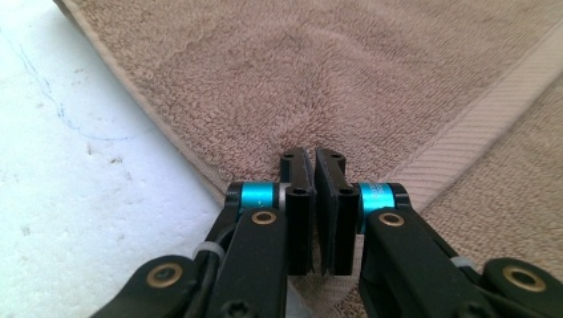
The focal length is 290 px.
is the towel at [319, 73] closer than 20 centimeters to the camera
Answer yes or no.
yes

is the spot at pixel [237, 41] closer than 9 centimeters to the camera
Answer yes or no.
no

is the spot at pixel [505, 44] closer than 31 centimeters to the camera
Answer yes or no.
yes

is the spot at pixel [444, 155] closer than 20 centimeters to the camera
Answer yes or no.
yes

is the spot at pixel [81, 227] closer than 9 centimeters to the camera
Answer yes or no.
no

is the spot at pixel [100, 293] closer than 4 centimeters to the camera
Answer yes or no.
no

